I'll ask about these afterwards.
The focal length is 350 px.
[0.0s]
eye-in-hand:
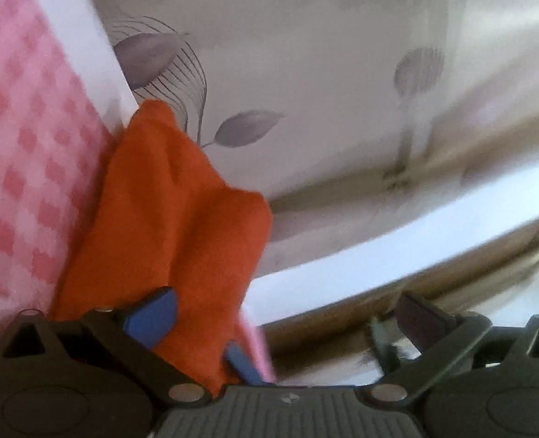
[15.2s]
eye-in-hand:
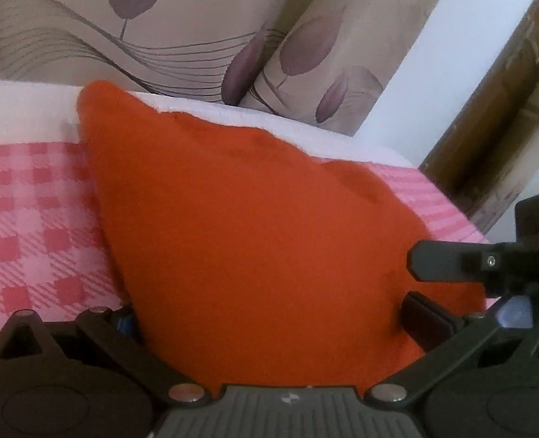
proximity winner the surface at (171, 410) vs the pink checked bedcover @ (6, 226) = The surface at (171, 410).
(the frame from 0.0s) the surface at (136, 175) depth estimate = 18 cm.
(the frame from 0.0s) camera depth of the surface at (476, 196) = 75 cm.
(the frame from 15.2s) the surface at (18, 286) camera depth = 12 cm.
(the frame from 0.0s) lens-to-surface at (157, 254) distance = 16 cm.
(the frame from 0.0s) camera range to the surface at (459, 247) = 101 cm.
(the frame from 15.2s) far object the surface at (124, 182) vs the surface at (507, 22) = The surface at (507, 22).
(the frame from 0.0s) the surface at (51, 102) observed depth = 15 cm.
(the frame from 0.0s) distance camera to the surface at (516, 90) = 44 cm.
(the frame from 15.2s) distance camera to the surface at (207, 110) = 32 cm.
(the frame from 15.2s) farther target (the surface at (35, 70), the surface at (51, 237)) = The surface at (35, 70).
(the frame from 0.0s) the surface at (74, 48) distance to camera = 19 cm.
